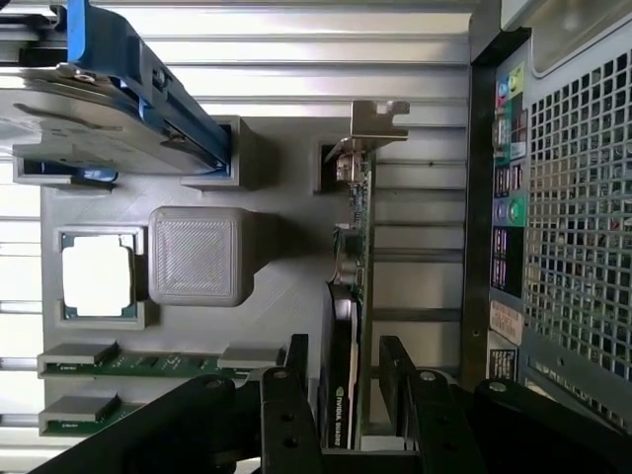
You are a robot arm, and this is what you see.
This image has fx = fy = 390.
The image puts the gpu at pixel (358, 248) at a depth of 18 centimeters.
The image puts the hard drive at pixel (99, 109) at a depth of 12 centimeters.
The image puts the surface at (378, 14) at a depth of 25 centimeters.
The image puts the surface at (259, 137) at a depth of 25 centimeters.
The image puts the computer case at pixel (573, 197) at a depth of 16 centimeters.
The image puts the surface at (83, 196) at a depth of 25 centimeters.
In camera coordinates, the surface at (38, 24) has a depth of 10 centimeters.
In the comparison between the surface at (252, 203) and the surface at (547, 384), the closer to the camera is the surface at (547, 384).
